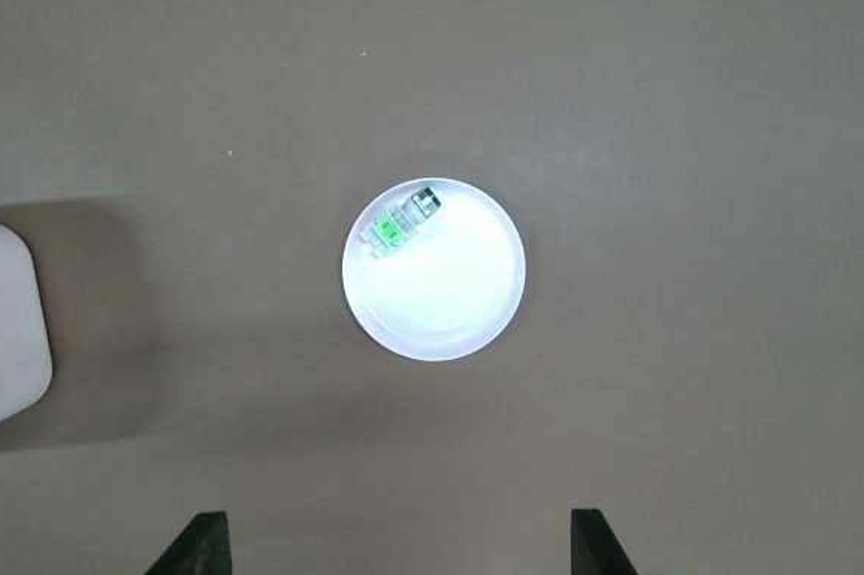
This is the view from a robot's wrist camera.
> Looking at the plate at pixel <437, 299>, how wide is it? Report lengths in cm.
18.5 centimeters
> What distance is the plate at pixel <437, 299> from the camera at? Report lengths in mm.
600 millimeters
